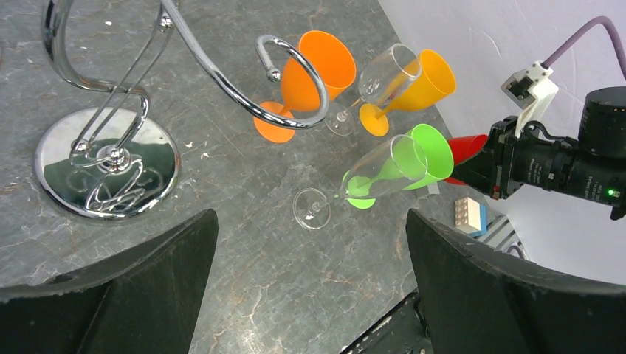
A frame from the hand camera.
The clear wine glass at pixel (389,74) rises eighteen centimetres from the table.
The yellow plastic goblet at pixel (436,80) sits fifty-six centimetres from the camera.
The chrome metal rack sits thirty-five centimetres from the camera.
